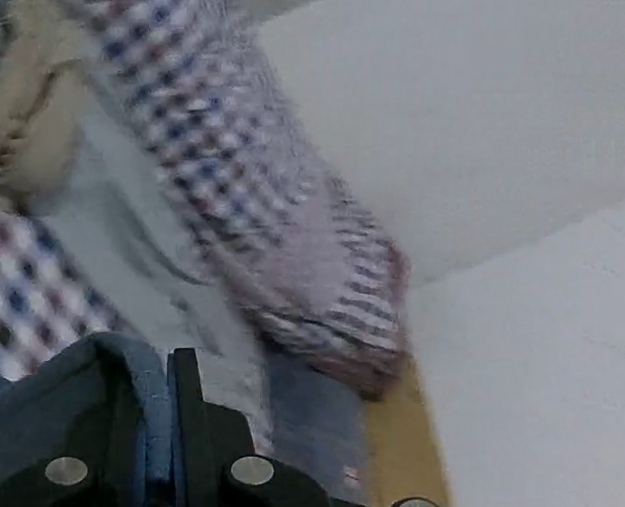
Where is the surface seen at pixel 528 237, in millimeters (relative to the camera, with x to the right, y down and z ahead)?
(825, -47, 1901)

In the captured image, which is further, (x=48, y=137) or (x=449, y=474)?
(x=449, y=474)

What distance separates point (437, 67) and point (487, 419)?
1000 mm

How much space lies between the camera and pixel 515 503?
4.109 ft

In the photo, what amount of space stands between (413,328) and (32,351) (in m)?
1.50

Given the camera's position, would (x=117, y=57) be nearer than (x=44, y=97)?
No

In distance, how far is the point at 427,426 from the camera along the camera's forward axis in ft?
4.82

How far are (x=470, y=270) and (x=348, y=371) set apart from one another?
733 mm

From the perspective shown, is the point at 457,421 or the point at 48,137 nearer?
the point at 48,137

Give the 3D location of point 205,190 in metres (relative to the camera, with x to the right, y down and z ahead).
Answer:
(-0.196, -0.116, 0.971)

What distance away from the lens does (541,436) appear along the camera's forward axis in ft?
4.50

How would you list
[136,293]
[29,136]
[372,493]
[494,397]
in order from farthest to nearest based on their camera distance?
[494,397]
[372,493]
[136,293]
[29,136]

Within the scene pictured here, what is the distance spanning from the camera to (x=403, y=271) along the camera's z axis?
173.8 centimetres

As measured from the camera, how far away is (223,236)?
3.382 feet

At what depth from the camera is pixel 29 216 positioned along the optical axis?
1.708 ft

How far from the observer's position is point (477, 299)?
1814 millimetres

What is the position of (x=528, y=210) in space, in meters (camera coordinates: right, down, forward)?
(0.794, -0.138, 1.823)

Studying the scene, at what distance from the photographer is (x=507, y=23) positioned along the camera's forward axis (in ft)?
4.57

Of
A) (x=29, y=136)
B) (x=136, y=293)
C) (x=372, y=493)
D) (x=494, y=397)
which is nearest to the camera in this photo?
(x=29, y=136)

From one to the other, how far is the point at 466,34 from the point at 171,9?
36.89 inches

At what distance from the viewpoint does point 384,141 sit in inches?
61.53

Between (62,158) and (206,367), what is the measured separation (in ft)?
1.52

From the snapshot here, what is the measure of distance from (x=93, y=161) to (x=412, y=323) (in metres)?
1.41
